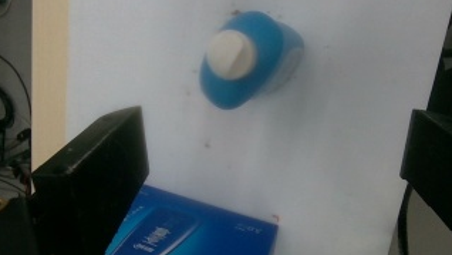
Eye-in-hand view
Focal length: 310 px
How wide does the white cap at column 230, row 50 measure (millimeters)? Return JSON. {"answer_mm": 32}
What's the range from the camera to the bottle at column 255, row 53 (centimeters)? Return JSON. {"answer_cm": 20.8}
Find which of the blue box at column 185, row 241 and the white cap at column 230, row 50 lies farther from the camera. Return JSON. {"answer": "blue box"}
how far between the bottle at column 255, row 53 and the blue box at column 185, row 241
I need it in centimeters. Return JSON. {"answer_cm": 25.0}
